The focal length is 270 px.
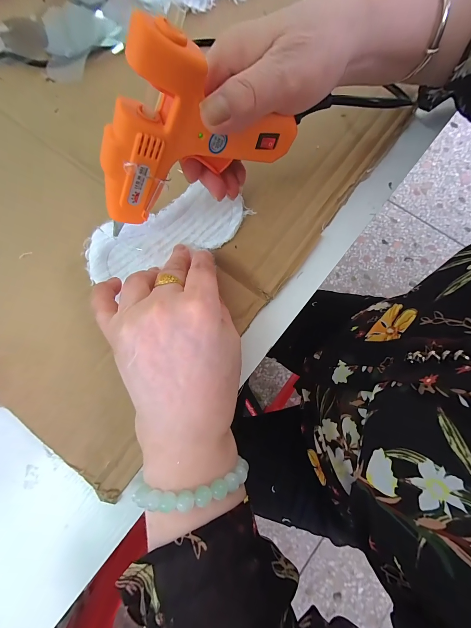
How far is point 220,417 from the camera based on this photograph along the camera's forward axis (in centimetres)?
15.5

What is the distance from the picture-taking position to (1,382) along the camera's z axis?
0.207m

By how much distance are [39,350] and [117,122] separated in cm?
18.4

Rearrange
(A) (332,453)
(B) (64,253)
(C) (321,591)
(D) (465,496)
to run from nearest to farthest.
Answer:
1. (D) (465,496)
2. (B) (64,253)
3. (A) (332,453)
4. (C) (321,591)

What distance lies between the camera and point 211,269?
18.2 centimetres

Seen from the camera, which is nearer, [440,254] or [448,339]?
[448,339]

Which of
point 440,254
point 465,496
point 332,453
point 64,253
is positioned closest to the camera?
point 465,496

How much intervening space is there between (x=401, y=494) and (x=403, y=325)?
5.74 inches

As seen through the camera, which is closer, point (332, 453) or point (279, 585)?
point (279, 585)

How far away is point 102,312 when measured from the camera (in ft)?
0.562

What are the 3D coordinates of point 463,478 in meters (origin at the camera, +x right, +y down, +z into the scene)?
(0.111, 0.080, 0.129)

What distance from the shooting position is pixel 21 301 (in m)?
0.232

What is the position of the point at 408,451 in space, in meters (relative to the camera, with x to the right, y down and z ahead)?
(0.100, 0.080, 0.154)

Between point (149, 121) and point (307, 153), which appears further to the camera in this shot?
point (307, 153)

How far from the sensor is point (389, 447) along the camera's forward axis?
165mm

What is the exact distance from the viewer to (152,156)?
15.7 centimetres

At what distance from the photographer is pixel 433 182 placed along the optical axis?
1169 mm

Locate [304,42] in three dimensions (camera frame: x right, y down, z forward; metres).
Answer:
(0.036, -0.141, 0.138)

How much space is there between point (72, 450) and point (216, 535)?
0.402ft

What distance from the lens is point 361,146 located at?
25.9 centimetres

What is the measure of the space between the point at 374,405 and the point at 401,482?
0.208ft

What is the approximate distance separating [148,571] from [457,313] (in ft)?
0.851

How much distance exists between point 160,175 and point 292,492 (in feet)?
1.405
